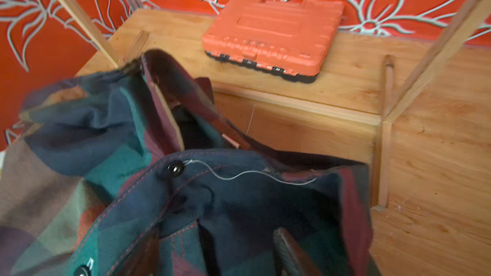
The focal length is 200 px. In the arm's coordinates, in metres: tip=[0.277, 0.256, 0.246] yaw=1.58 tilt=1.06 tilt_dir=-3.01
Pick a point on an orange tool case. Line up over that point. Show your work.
Orange tool case: pixel (275, 37)
Going straight down, the gripper lands at: (252, 258)
Error right in the picture ≈ 0.081 m
Error up in the picture ≈ 0.361 m
Picture right, in the arm's axes = (cos(yaw), sin(yaw)) = (cos(1.58), sin(1.58)) = (-0.009, 1.000)
Picture up, in the arm's axes = (-sin(yaw), cos(yaw)) = (-1.000, -0.009)
Move = error right × picture right + error up × picture up = 0.081 × (-0.009, 1.000) + 0.361 × (-1.000, -0.009) = (-0.362, 0.078) m
Target = tip + move = (0.277, 0.256) + (-0.362, 0.078) = (-0.085, 0.334) m
Length of the move = √((-0.362)² + 0.078²) = 0.370 m
Lined up to begin with (within 0.02 m)? 0.370 ≥ 0.02, so no
